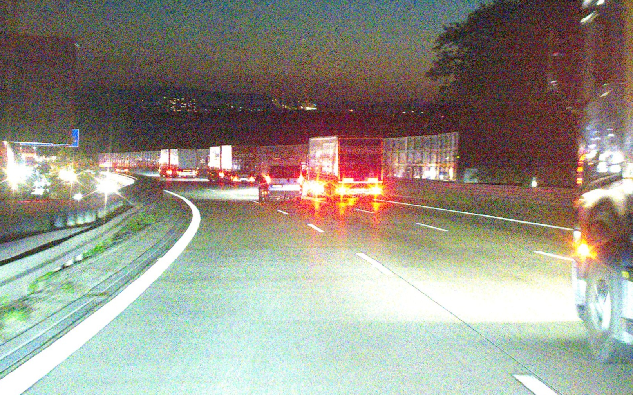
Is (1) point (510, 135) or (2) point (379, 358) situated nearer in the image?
(2) point (379, 358)

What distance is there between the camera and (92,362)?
37.5ft

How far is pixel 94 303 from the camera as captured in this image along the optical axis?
683 inches

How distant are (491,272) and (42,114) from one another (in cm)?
799

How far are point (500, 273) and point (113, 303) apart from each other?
303 inches

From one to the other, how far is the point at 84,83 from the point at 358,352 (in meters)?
11.8

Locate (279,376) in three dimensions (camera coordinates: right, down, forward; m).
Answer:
(-0.30, 1.42, 10.65)

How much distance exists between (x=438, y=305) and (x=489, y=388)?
6.69 metres

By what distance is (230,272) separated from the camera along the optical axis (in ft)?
73.7

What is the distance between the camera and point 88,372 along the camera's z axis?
428 inches

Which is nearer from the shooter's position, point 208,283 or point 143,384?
point 143,384

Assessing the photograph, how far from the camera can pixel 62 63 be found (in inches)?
888

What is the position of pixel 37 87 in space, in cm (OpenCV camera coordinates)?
(-470, -185, 2252)

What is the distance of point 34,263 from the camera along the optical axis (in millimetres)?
14782

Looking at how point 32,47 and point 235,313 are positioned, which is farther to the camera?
point 32,47

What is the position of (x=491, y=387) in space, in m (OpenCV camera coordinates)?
(1.31, 1.42, 10.05)

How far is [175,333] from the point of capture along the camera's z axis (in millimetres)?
13628

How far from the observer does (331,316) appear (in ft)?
50.3

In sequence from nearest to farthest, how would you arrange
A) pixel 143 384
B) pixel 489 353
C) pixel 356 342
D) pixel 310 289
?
pixel 143 384, pixel 489 353, pixel 356 342, pixel 310 289

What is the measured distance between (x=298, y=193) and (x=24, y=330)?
5842cm

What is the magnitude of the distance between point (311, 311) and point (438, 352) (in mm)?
4004

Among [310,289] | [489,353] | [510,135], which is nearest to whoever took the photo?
[489,353]

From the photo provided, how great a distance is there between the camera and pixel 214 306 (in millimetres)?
16515
